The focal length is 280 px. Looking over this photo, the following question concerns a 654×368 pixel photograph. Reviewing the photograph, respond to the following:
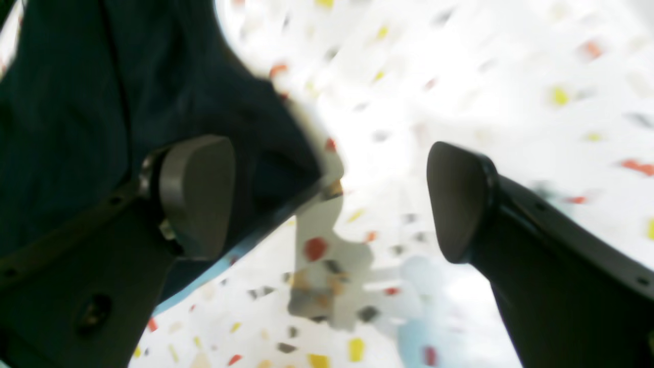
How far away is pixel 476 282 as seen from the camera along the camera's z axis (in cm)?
13.9

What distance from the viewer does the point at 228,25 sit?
185 millimetres

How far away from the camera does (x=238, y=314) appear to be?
179 mm

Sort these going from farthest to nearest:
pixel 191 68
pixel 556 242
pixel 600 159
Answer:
pixel 191 68 → pixel 600 159 → pixel 556 242

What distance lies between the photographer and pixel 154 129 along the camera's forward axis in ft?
0.551

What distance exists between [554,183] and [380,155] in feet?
0.270

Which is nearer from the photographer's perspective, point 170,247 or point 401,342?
point 170,247

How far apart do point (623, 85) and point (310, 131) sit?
150 mm

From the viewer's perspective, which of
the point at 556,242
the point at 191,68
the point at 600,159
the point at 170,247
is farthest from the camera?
the point at 191,68

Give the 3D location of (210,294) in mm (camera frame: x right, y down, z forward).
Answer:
(-78, 73, 185)

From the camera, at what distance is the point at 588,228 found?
0.127 meters

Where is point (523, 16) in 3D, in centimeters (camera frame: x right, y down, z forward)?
(9.6, -8.2, 13.6)

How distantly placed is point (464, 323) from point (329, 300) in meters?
0.071

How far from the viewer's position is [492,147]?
0.454 feet

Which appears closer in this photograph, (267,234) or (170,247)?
(170,247)

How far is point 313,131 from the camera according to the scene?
0.544 feet

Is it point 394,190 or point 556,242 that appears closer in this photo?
point 556,242

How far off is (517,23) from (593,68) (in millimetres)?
40

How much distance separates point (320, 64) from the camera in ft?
0.545

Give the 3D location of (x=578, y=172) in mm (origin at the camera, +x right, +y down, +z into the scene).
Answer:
(116, -5, 128)

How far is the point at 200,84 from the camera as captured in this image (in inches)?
6.15

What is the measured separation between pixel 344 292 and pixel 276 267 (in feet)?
0.144

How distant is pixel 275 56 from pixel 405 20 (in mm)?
79
